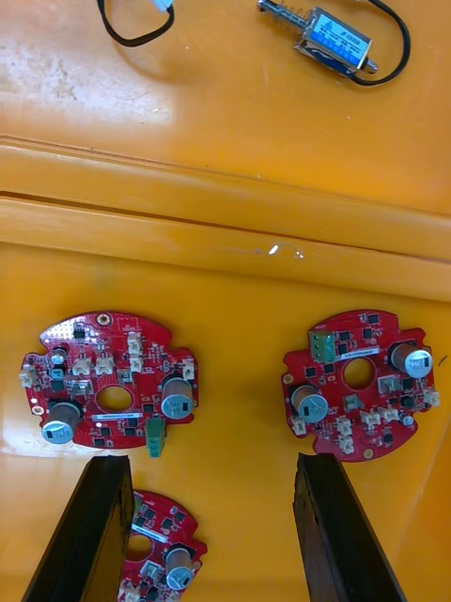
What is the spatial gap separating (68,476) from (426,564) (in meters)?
0.241

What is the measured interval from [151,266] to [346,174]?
0.364 ft

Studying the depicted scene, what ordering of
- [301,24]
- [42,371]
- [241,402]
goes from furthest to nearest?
[241,402] > [42,371] > [301,24]

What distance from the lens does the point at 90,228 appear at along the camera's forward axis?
0.124 metres

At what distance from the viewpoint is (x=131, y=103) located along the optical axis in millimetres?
171

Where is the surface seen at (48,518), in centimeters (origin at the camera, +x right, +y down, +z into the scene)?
(-10.5, 14.2, 22.8)

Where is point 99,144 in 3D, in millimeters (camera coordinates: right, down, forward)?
(-56, -70, 175)

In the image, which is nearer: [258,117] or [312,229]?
[312,229]

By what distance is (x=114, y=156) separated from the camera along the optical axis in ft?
0.580

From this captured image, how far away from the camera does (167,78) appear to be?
170 mm

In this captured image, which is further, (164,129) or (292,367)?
(292,367)

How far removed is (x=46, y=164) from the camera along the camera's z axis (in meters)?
0.117

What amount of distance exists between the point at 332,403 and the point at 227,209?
0.141 m

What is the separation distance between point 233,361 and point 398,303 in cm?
10.1

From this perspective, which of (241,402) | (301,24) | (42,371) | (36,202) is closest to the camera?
(36,202)

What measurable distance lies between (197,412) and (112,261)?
0.328ft

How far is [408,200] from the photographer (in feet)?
0.645

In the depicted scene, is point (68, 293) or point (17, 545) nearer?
point (68, 293)

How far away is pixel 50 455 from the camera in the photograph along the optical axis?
8.49 inches

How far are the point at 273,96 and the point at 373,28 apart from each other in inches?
2.20

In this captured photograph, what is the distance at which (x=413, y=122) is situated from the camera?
0.186 meters

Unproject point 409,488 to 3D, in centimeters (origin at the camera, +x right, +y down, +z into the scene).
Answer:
(13.1, 13.4, 24.9)

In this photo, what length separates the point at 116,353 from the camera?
0.626ft
